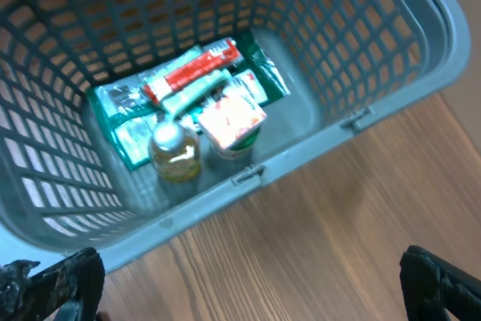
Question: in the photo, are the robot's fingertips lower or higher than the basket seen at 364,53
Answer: In the photo, the robot's fingertips appear lower than the basket seen at 364,53.

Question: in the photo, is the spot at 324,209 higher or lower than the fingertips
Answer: In the photo, the spot at 324,209 appears higher than the fingertips.

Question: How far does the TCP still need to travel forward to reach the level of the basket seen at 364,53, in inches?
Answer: Looks like 12.9 in.

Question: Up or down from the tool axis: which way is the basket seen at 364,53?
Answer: Move up.

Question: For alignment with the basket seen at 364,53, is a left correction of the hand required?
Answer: no

